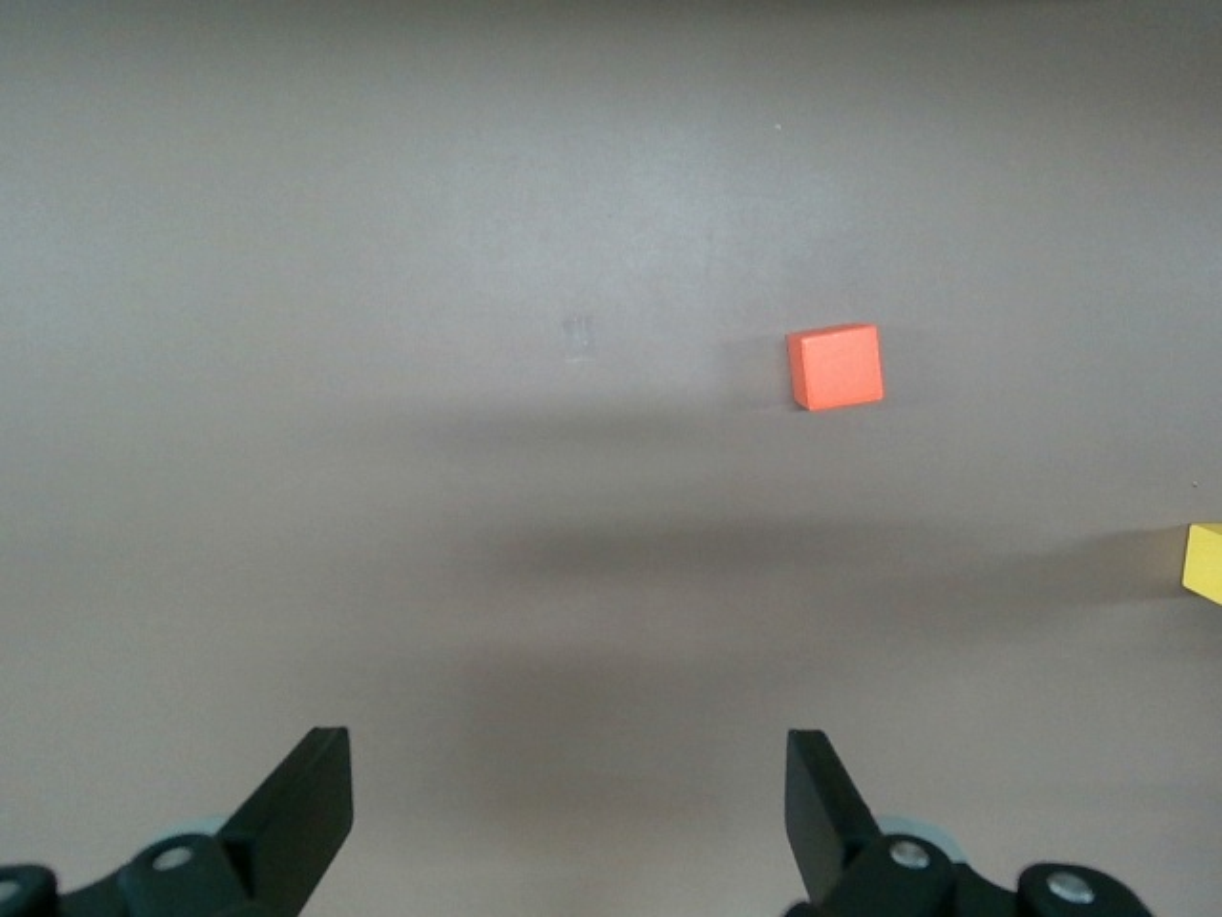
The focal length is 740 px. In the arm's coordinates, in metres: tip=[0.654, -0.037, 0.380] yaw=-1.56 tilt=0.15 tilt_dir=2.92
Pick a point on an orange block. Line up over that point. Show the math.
Orange block: pixel (839, 367)
Spot straight below the gripper: (620, 430)
Error right in the image ≈ 0.145 m
Error up in the image ≈ 0.048 m
Image right, in the arm's axes = (cos(yaw), sin(yaw)) = (cos(-1.56), sin(-1.56)) = (0.011, -1.000)
Image up, in the arm's axes = (-sin(yaw), cos(yaw)) = (1.000, 0.011)
Move = error right * image right + error up * image up = 0.145 * (0.011, -1.000) + 0.048 * (1.000, 0.011) = (0.050, -0.144) m
Target = tip + move = (0.654, -0.037) + (0.050, -0.144) = (0.704, -0.181) m
Length of the move = sqrt(0.050^2 + (-0.144)^2) = 0.152 m
Lined up before the move (within 0.02 m)? 0.152 >= 0.02, so no
